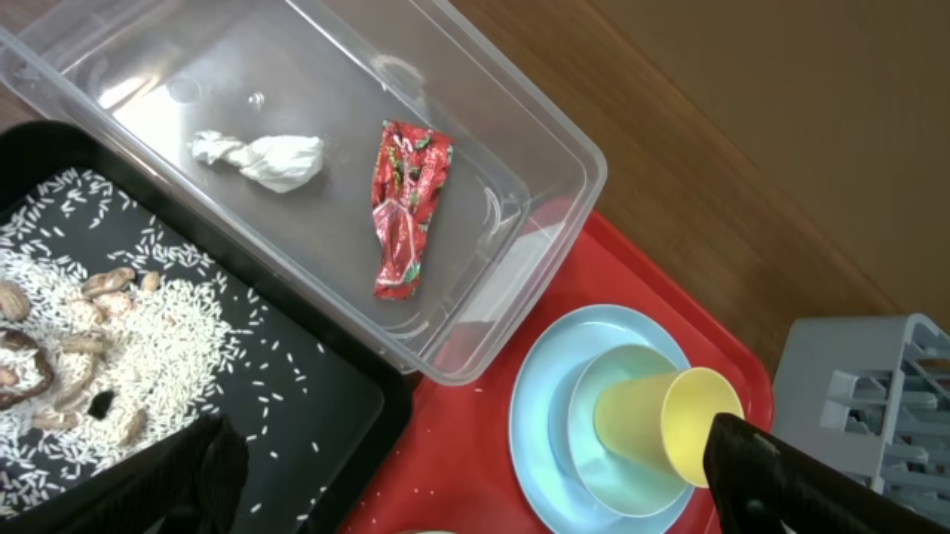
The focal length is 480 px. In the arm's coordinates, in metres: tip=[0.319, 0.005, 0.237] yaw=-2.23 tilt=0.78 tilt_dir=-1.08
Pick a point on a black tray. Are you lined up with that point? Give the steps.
Black tray: at (351, 413)
Where the gripper would land if lowered straight down: (333, 401)
Error right in the picture ≈ 0.012 m
Error up in the picture ≈ -0.007 m
Picture right, in the arm's axes = (cos(yaw), sin(yaw)) = (cos(-2.23), sin(-2.23)) = (-0.612, -0.790)
Picture up, in the arm's axes = (-sin(yaw), cos(yaw)) = (0.790, -0.612)
Move = error right × picture right + error up × picture up = 0.012 × (-0.612, -0.790) + (-0.007) × (0.790, -0.612) = (-0.013, -0.005) m
Target = tip + move = (0.319, 0.005) + (-0.013, -0.005) = (0.306, 0.000) m
Length of the move = √((-0.013)² + (-0.005)²) = 0.014 m
Lined up (within 0.02 m)? 0.014 < 0.02, so yes
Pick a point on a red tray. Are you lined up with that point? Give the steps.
Red tray: at (443, 488)
Where the gripper would land if lowered straight down: (333, 401)
Error right in the picture ≈ 0.077 m
Error up in the picture ≈ -0.059 m
Picture right, in the arm's axes = (cos(yaw), sin(yaw)) = (cos(-2.23), sin(-2.23)) = (-0.612, -0.790)
Picture up, in the arm's axes = (-sin(yaw), cos(yaw)) = (0.790, -0.612)
Move = error right × picture right + error up × picture up = 0.077 × (-0.612, -0.790) + (-0.059) × (0.790, -0.612) = (-0.094, -0.025) m
Target = tip + move = (0.319, 0.005) + (-0.094, -0.025) = (0.225, -0.020) m
Length of the move = √((-0.094)² + (-0.025)²) = 0.097 m
Lined up (within 0.02 m)? 0.097 ≥ 0.02, so no
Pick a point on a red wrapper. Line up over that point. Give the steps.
Red wrapper: at (413, 160)
Where the gripper would land if lowered straight down: (333, 401)
Error right in the picture ≈ 0.043 m
Error up in the picture ≈ 0.173 m
Picture right, in the arm's axes = (cos(yaw), sin(yaw)) = (cos(-2.23), sin(-2.23)) = (-0.612, -0.790)
Picture up, in the arm's axes = (-sin(yaw), cos(yaw)) = (0.790, -0.612)
Move = error right × picture right + error up × picture up = 0.043 × (-0.612, -0.790) + 0.173 × (0.790, -0.612) = (0.110, -0.140) m
Target = tip + move = (0.319, 0.005) + (0.110, -0.140) = (0.429, -0.135) m
Length of the move = √(0.110² + (-0.140)²) = 0.178 m
Lined up already (within 0.02 m)? 0.178 ≥ 0.02, so no
